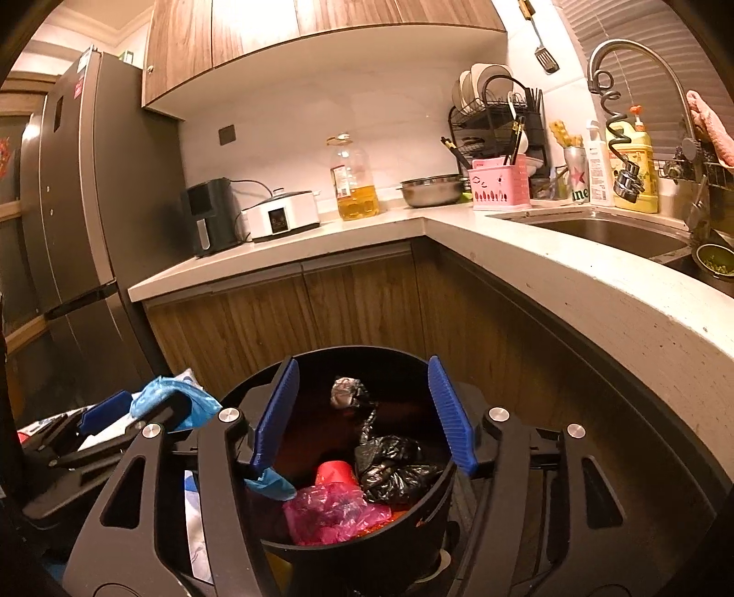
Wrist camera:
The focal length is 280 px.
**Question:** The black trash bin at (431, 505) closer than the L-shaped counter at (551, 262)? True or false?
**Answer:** true

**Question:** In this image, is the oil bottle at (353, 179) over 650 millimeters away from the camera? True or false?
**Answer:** true

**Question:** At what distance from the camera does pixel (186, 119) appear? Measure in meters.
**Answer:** 1.012 meters

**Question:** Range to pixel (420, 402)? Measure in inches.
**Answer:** 10.5 inches

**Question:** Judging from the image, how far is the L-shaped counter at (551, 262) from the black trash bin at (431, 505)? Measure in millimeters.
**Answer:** 205 millimeters

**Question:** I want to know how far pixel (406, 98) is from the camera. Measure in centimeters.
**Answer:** 105.7 centimeters

